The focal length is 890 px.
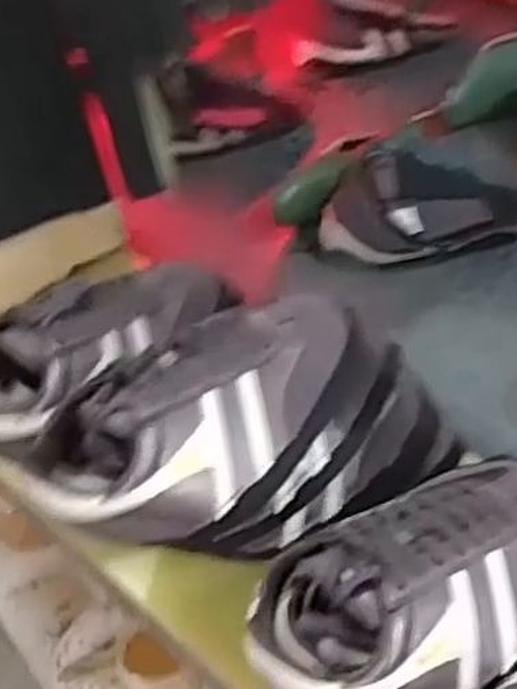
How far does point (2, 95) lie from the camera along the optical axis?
33.21 inches

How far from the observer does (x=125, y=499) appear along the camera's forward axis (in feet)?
1.771

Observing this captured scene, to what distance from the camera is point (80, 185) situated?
914 mm

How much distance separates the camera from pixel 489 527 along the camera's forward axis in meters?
0.504

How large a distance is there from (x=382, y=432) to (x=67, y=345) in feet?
0.760

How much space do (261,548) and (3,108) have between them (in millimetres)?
464

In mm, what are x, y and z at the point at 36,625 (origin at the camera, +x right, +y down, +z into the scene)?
(-257, 326, 1024)

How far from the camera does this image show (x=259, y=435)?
1.885 feet

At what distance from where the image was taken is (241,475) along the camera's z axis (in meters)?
0.564

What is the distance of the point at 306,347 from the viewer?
60.8 centimetres

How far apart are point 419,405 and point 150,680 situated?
44.2cm

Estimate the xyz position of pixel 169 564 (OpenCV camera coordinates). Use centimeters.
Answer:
(-6.3, 15.5, 61.8)

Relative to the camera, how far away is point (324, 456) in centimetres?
60.8

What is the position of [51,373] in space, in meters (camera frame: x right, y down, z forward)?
(-0.143, 0.025, 0.655)

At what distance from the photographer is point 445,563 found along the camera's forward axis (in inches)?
18.63
